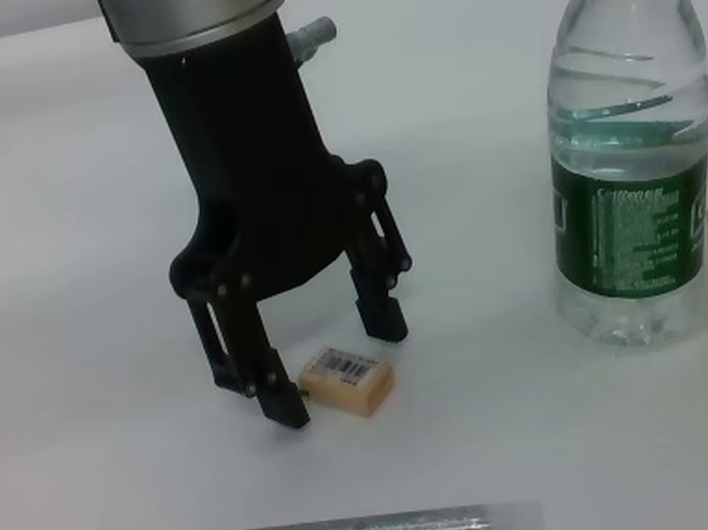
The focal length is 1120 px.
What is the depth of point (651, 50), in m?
0.39
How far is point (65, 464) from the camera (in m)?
0.43
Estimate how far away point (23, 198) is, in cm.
60.3
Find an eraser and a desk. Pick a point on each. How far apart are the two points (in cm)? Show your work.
Eraser: at (344, 379), depth ≈ 43.8 cm
Desk: at (17, 337), depth ≈ 50.0 cm
Difference across the image ≈ 15.0 cm
Depth difference = 50.0 - 43.8 = 6.2 cm
Distance = sqrt(difference across the image^2 + depth difference^2) = sqrt(15.0^2 + 6.2^2) = 16.2 cm
